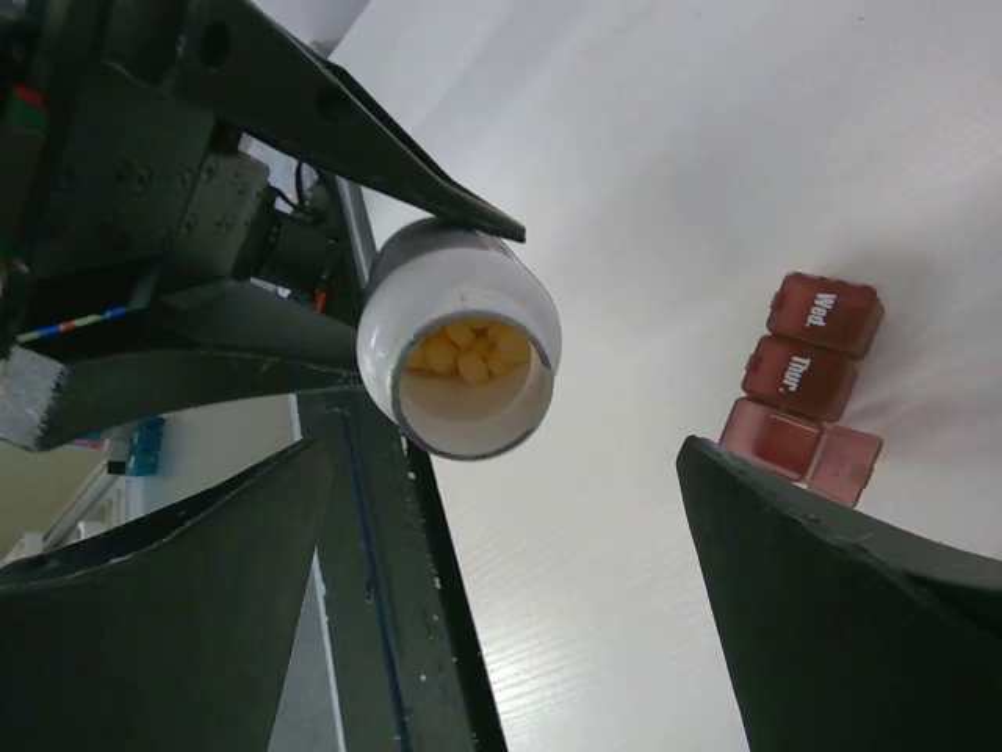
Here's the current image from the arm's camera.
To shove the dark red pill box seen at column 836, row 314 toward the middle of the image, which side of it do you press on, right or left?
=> right
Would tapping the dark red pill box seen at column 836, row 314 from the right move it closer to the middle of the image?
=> yes
